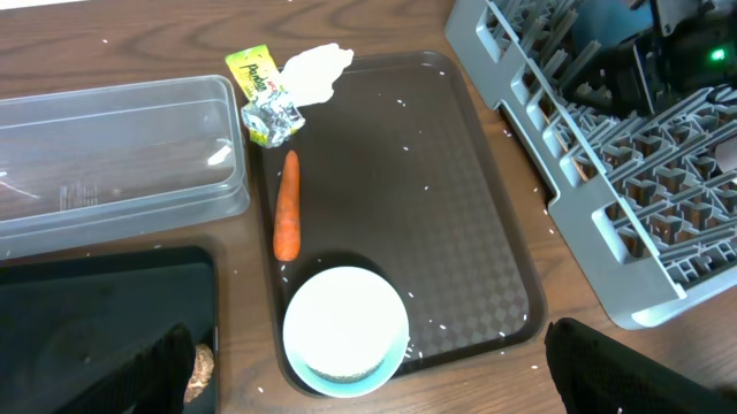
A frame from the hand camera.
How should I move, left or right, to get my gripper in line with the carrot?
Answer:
Left.
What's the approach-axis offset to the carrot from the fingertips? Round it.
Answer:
28cm.
